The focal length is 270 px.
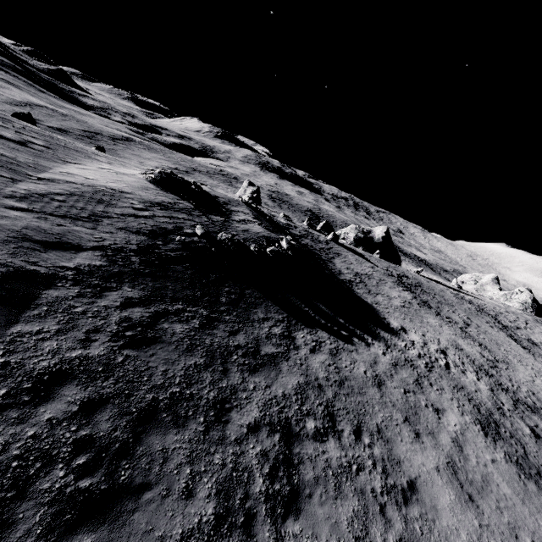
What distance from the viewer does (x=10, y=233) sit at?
9500 millimetres

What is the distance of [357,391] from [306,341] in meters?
3.16

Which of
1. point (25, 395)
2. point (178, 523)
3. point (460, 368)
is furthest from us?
point (460, 368)

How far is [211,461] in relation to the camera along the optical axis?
6312 millimetres

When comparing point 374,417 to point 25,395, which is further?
point 374,417

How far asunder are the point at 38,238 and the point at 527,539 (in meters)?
19.3

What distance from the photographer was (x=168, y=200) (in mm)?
19172

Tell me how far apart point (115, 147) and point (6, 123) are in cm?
4680

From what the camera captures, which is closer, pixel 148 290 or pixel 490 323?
pixel 148 290

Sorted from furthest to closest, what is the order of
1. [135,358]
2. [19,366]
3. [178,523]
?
[135,358], [19,366], [178,523]

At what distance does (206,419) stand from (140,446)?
1.79 meters

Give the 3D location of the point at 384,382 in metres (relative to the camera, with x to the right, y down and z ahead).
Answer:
(5.56, 5.44, 13.23)

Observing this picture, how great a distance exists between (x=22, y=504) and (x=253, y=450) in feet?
15.3

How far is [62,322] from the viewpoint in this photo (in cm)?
746

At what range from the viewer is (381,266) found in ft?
128

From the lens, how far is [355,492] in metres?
7.46

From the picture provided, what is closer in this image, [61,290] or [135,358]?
[135,358]

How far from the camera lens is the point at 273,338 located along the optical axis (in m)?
12.4

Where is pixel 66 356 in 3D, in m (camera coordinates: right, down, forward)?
(-4.98, 2.09, 6.60)

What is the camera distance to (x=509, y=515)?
906 centimetres

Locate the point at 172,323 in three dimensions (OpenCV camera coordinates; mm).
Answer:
(-3572, 1886, 9812)

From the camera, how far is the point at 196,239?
16.4 metres

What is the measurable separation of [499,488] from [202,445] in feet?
37.1
